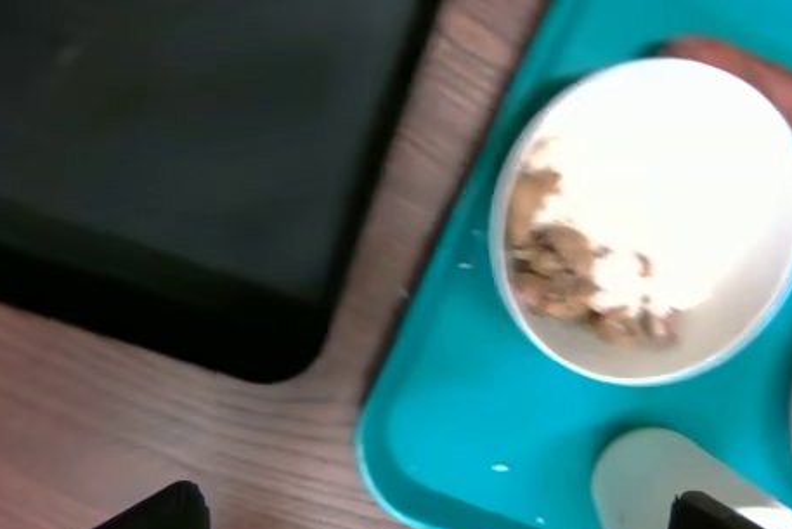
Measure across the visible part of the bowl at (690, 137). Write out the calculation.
Physical size ≈ 11.8 cm
Edge pixels: (532, 339), (768, 103)
Size in pixels = sqrt((768 - 532)^2 + (339 - 103)^2) = 334 px
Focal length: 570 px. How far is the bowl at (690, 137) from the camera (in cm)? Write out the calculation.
Depth = focal length * physical size / size in pixels = 570 * 11.8 / 334 = 20.1 cm
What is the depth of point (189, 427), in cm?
26.6
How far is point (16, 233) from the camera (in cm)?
23.5
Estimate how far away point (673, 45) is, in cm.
21.8
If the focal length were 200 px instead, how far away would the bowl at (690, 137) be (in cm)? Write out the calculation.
Depth = focal length * physical size / size in pixels = 200 * 11.8 / 334 = 7.1 cm
